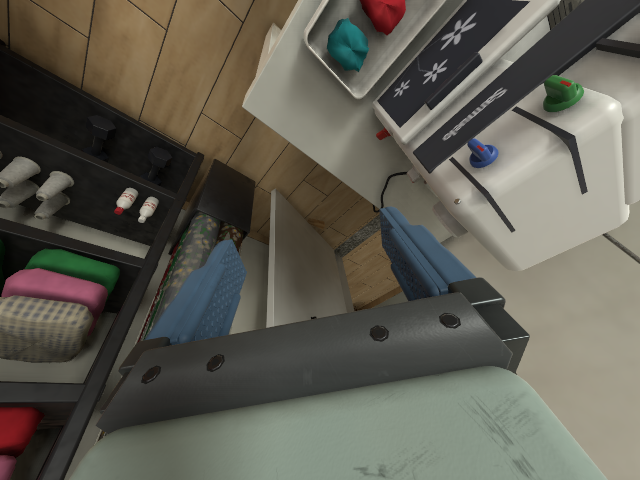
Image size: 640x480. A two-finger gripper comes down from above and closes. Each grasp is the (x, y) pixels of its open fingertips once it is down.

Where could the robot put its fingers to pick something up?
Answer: [[326, 21], [366, 66]]

